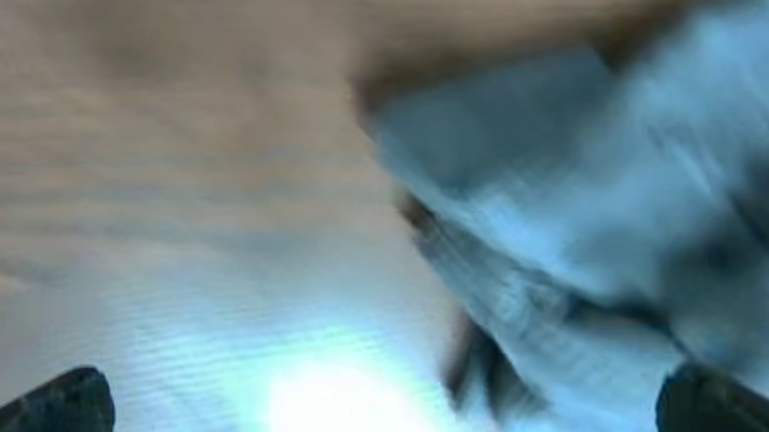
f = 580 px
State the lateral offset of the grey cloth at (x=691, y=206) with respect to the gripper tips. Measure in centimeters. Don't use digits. right by fifteen centimetres
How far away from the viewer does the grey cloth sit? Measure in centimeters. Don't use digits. twenty-eight centimetres
